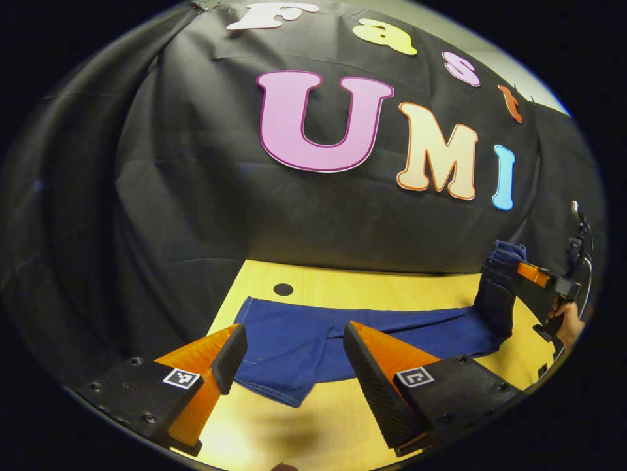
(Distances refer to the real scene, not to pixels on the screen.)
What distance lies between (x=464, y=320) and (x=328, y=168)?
0.569 metres

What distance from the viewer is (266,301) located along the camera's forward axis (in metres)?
0.476

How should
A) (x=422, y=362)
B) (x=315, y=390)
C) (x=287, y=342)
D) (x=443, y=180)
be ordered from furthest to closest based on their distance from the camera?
(x=443, y=180) → (x=287, y=342) → (x=315, y=390) → (x=422, y=362)

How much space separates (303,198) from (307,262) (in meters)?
0.229

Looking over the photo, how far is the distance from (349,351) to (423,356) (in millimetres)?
55

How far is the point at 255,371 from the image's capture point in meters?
0.273

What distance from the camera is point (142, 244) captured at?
51.4 cm

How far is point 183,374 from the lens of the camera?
0.193 feet

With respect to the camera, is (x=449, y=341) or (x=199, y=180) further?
(x=199, y=180)

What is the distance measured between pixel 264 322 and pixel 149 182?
1.745ft

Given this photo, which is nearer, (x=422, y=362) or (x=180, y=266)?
(x=422, y=362)

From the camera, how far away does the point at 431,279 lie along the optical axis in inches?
24.86

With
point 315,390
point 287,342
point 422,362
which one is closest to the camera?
point 422,362

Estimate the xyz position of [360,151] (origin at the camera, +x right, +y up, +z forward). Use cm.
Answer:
(11.5, 22.8, 45.7)

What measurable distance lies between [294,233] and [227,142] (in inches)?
12.85

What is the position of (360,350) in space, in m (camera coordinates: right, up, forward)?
(0.030, -0.078, 0.106)

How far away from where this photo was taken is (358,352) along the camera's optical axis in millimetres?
111

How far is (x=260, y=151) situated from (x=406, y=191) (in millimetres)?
392

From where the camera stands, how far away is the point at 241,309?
0.435m

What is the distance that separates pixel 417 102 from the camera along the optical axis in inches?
15.47

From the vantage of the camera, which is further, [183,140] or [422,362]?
[183,140]

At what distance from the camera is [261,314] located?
433 mm

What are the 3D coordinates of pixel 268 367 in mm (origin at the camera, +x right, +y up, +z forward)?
(-73, -259, 287)
